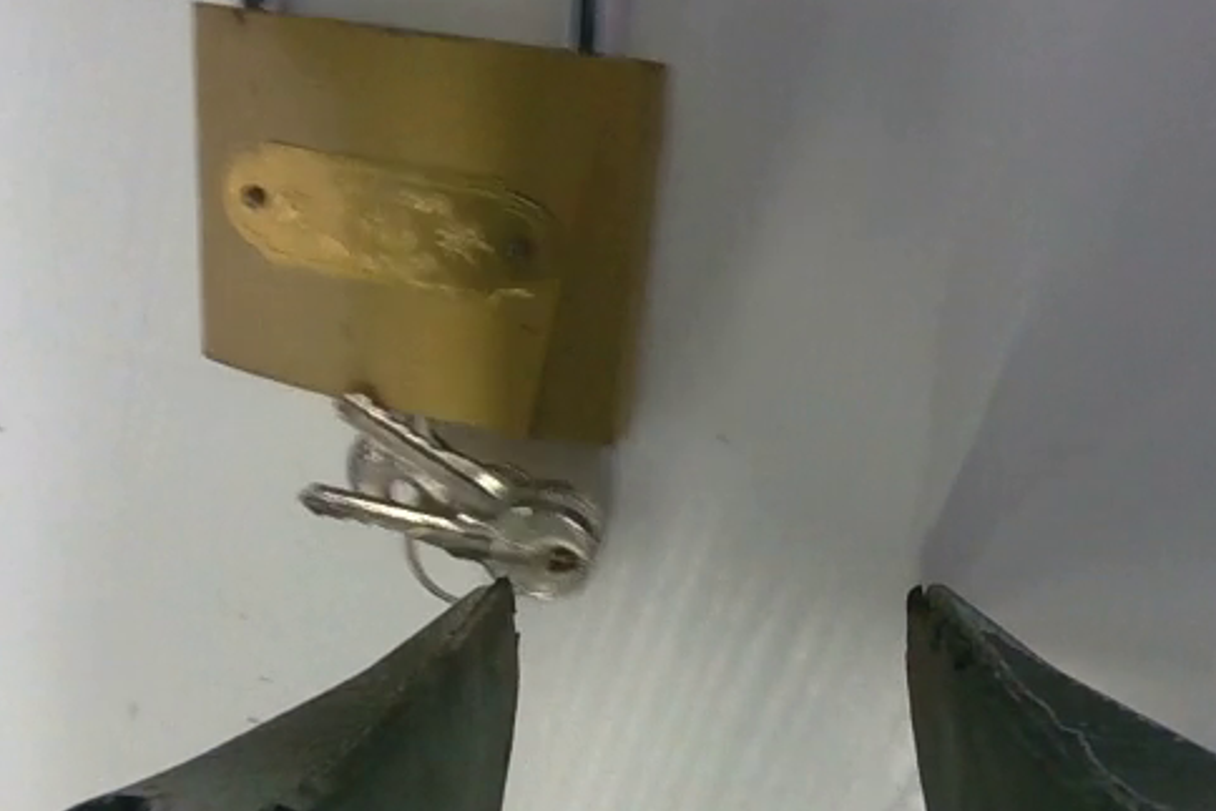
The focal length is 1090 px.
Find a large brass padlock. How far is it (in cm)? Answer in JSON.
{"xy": [425, 164], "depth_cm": 13.7}
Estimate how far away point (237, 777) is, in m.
0.083
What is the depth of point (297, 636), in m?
0.190
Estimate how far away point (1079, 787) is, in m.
0.081
